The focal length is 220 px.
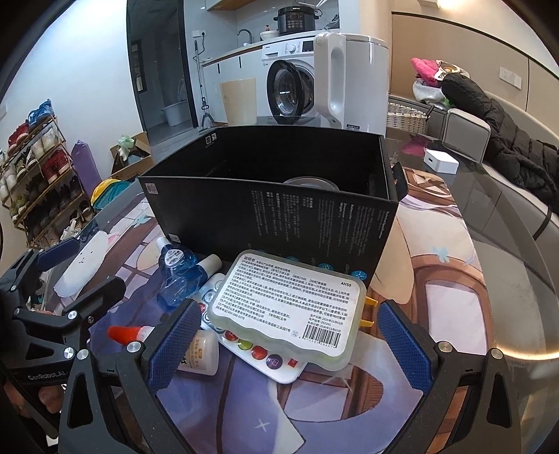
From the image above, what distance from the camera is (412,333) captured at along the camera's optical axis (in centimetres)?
7.2

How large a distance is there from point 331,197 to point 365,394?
10.6 cm

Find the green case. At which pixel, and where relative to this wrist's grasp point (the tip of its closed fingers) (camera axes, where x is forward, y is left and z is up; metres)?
(290, 309), offset (-0.025, 0.001, 0.003)

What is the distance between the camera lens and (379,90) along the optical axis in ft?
0.987

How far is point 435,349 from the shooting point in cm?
6.0

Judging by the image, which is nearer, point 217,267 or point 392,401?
point 392,401

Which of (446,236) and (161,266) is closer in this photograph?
(161,266)

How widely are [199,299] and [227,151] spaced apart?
16.8cm

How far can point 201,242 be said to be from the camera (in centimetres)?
15.6

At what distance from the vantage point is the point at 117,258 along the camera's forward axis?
0.557ft

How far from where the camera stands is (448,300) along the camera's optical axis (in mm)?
124

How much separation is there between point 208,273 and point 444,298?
0.571ft

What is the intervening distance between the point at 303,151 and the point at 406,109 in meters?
1.129

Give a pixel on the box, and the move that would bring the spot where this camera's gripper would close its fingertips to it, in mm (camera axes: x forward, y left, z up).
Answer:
[273,217], offset (-14, 10, 50)

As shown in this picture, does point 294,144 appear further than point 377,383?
Yes

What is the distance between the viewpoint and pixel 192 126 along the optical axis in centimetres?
221.5

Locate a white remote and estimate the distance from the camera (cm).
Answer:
(266, 356), 10.4 cm

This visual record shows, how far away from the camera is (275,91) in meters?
1.201

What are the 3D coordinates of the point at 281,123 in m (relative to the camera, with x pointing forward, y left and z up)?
(0.470, 0.020, 0.290)

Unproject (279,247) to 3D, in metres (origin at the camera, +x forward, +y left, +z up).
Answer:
(0.131, 0.006, -0.003)
